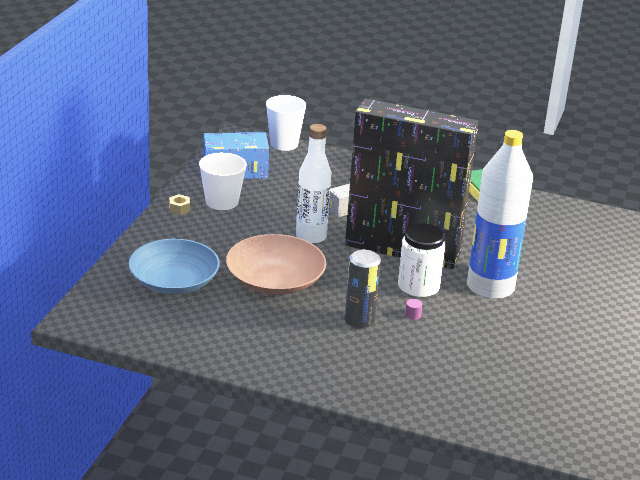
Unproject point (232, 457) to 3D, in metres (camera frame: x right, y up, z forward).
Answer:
(-0.210, -0.523, 3.154)

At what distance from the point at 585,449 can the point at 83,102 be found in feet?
4.03

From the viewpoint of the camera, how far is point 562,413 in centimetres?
210.4

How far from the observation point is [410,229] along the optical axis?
91.86 inches

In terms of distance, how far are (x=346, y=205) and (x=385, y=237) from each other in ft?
0.50

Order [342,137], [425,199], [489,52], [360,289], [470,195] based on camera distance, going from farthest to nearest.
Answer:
[489,52]
[342,137]
[470,195]
[425,199]
[360,289]

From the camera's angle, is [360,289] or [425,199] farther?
[425,199]

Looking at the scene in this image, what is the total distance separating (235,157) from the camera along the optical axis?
259.2cm

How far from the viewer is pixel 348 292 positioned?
2.24m

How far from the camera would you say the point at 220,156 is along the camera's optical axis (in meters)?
2.60

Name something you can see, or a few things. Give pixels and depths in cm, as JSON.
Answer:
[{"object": "cap", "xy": [413, 309], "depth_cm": 228.9}, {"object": "box", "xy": [242, 148], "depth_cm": 265.1}]

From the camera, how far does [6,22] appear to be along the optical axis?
526.5 cm

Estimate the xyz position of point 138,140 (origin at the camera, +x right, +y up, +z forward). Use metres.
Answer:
(-0.407, 0.223, 2.941)

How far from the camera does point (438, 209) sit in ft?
7.84

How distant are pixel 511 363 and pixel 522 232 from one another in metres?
0.25

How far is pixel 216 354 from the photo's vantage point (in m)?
2.18

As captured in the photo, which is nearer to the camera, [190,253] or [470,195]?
[190,253]

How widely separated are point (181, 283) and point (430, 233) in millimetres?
453
